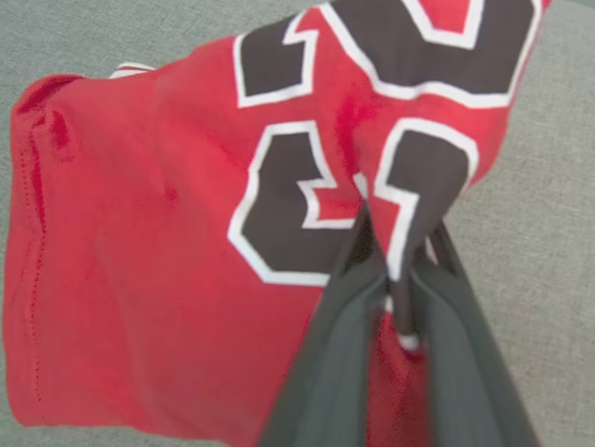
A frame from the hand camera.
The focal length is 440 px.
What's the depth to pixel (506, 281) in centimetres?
It's about 20.0cm away.
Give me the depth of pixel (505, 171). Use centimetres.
Around 21.3cm.
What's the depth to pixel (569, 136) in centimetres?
Close to 21.4cm.
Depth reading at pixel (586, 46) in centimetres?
Somewhere near 23.2cm.
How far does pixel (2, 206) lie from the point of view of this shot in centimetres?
Depth: 24.2cm.
